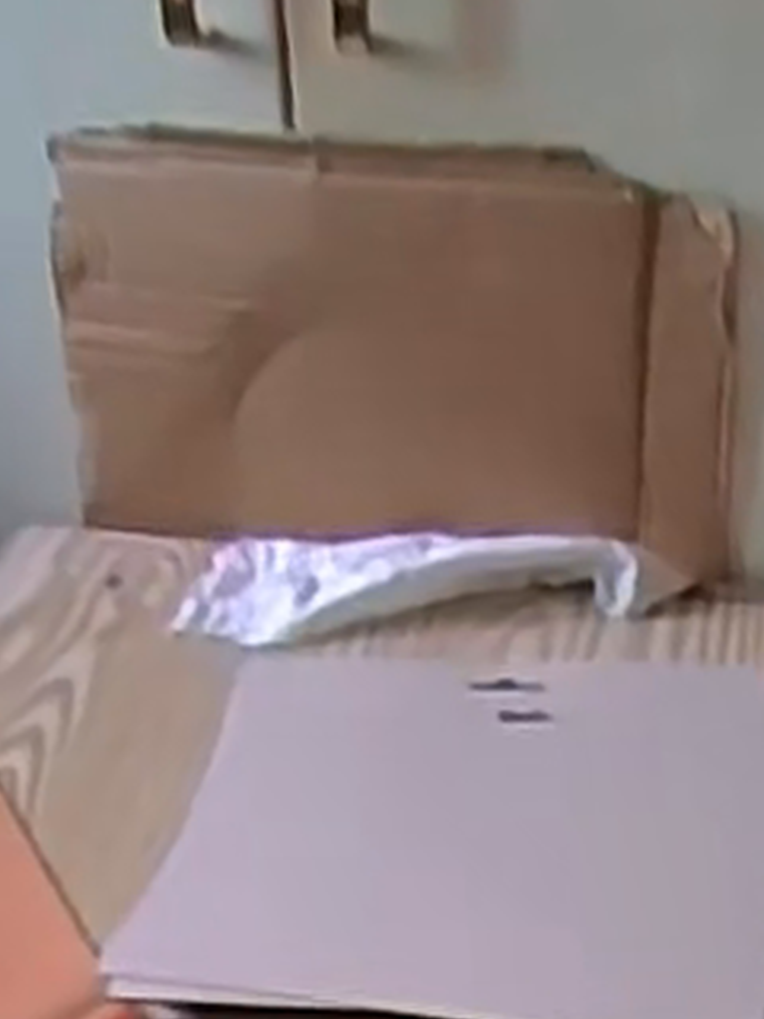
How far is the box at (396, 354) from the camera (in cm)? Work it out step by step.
Edges: (63, 337), (734, 371)
Physical size ~ 27.0 cm
Apparent size = sqrt((734 - 63)**2 + (371 - 337)**2) = 672 px
Focal length ~ 2060 px
Depth = focal length * physical size / apparent size = 2060 * 27.0 / 672 = 82.8 cm
